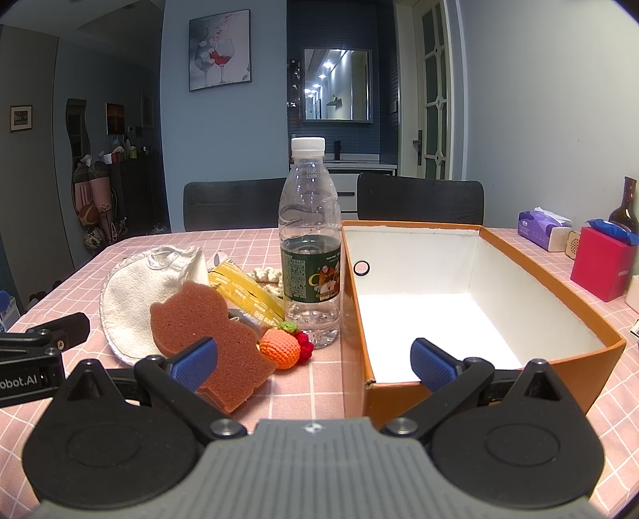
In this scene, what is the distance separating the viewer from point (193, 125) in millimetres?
1800

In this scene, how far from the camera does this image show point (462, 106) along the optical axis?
3.570 ft

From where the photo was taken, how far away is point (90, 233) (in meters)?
2.299

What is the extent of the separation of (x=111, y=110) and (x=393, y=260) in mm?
3691

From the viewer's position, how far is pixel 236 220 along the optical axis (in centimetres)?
82.2

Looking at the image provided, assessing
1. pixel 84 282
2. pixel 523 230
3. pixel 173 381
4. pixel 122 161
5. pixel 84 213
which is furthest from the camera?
pixel 122 161

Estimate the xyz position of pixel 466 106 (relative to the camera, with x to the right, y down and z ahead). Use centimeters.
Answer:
(68.1, -73.1, 107.4)

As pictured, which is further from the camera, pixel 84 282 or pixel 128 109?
pixel 128 109

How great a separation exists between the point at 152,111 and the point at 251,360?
448.0 cm

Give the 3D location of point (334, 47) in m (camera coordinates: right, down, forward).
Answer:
(0.174, -1.916, 2.064)

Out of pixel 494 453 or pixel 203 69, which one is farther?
pixel 203 69

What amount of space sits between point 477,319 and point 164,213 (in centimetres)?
365.4

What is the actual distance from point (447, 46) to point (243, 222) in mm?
1273

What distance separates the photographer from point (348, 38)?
80.03 inches

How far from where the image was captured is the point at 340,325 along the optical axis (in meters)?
0.337

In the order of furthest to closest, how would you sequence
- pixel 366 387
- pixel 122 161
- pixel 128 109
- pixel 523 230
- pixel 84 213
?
pixel 128 109 → pixel 122 161 → pixel 84 213 → pixel 523 230 → pixel 366 387

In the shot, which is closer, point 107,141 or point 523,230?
point 523,230

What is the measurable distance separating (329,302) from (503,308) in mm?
228

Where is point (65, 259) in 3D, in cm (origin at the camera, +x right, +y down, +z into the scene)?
(-228.6, -9.8, 204.9)

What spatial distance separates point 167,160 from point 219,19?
1116mm

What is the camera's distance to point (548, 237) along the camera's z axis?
607 mm

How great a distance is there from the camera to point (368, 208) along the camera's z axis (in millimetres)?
877

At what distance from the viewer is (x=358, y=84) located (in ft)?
7.345
